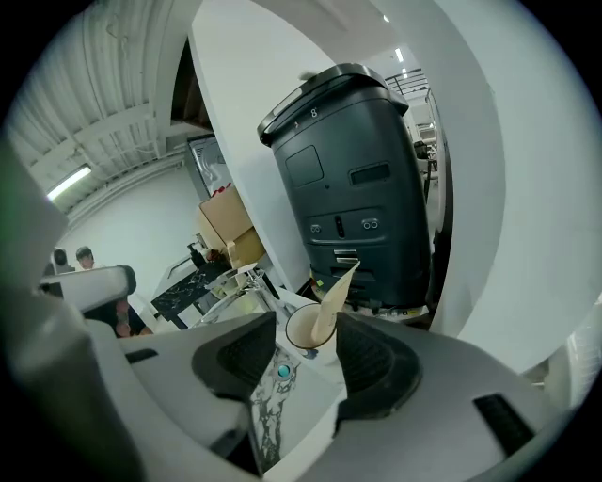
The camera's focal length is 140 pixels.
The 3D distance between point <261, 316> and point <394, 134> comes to 503 millimetres.
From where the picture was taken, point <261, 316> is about 87 millimetres away.
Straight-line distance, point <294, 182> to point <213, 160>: 1304 millimetres.
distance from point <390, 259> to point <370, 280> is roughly 139 millimetres
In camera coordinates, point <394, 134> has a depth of 301 millimetres.
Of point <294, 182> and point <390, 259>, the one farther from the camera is point <294, 182>.
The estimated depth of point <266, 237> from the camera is 779 millimetres.
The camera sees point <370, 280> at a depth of 552 millimetres.
